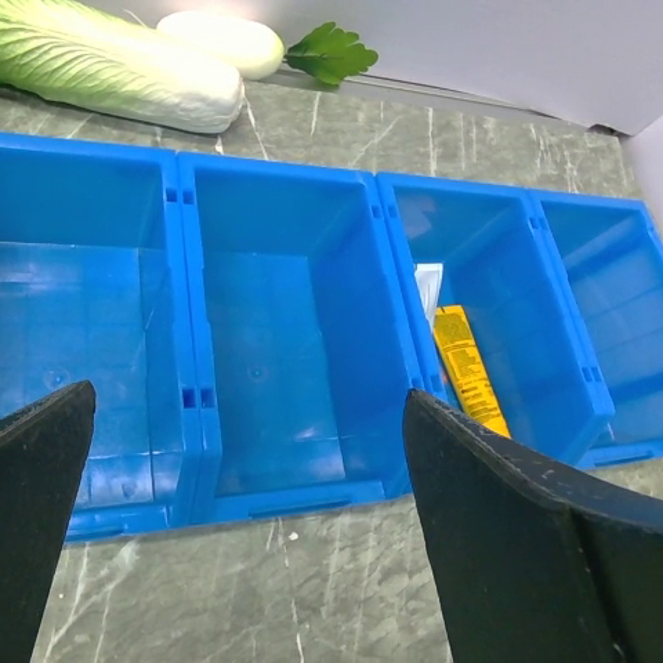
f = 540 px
Prompt: gap between jaw tips and the yellow pack at column 453, row 334? Answer in inches. A rough figure will do. Tell me briefly.
Response: Around 16 in, I'd say.

